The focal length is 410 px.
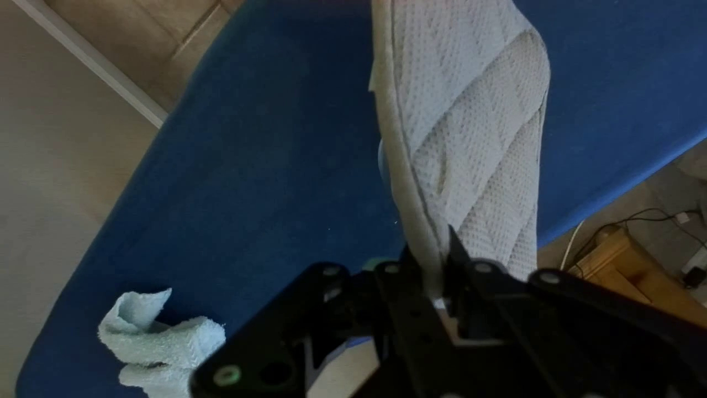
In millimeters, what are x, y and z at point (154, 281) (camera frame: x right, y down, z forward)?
(-205, 82, 413)

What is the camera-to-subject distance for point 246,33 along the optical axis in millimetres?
325

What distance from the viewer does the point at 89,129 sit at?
94.8cm

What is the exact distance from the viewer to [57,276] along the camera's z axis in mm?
645

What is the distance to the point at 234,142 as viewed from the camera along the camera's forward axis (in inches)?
14.16

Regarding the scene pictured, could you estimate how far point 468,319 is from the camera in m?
0.12

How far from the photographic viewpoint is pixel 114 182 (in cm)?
88.3

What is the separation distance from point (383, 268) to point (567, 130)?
0.30 m

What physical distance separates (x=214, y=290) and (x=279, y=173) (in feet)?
0.48

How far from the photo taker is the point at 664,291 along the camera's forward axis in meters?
1.21

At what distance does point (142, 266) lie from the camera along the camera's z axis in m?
0.41

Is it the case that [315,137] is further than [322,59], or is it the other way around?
[315,137]

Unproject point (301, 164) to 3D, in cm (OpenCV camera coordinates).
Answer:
(-4.8, -3.3, 36.7)

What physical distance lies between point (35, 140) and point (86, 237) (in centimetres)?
25.1

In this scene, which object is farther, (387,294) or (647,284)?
(647,284)

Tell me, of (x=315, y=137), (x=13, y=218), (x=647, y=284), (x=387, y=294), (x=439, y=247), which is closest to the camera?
(x=387, y=294)

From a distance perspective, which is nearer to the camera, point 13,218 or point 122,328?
point 122,328

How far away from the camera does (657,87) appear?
0.34 meters

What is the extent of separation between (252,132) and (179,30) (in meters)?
1.02

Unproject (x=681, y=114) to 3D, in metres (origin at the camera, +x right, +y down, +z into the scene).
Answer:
(0.284, -0.075, 0.353)

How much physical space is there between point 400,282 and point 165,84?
1.33 m

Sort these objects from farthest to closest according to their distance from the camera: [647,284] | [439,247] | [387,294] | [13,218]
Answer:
1. [647,284]
2. [13,218]
3. [439,247]
4. [387,294]

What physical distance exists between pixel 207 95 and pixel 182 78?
1.02 metres
